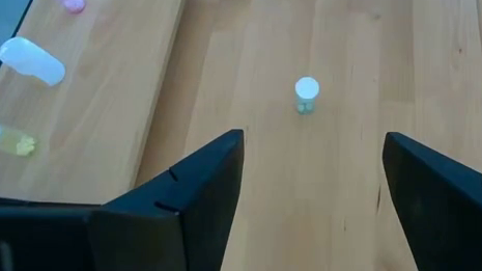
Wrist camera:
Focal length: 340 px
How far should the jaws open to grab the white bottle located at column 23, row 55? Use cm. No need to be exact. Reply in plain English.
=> Maybe 3 cm.
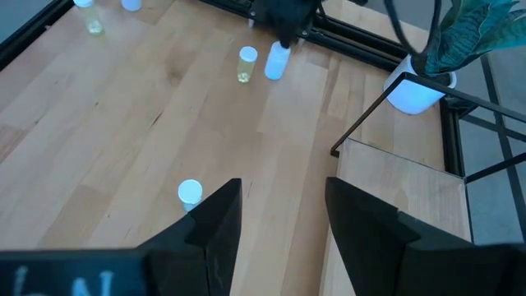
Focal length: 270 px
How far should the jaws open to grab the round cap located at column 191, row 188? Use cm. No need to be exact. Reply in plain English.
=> Maybe 3 cm.
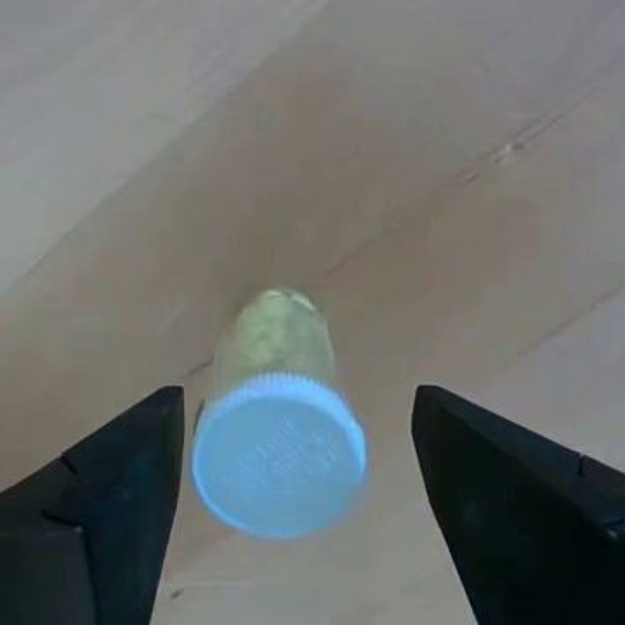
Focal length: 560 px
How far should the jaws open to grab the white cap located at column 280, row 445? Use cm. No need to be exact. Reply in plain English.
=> Maybe 3 cm.
